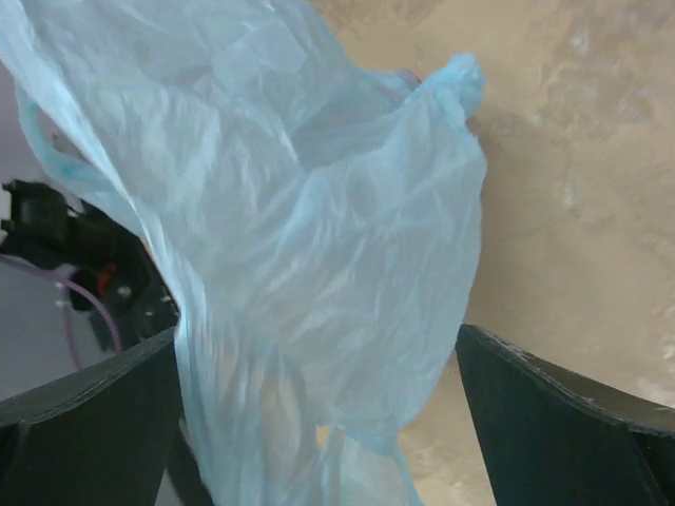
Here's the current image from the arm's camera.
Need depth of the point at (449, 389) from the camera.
The depth is 36.9 cm.
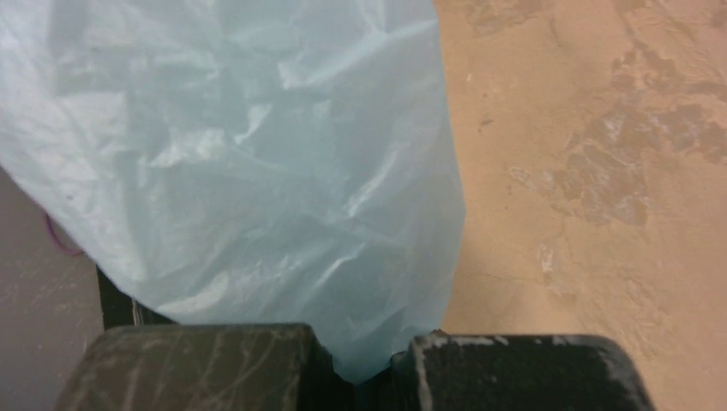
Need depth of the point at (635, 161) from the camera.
The depth is 31.5 cm.
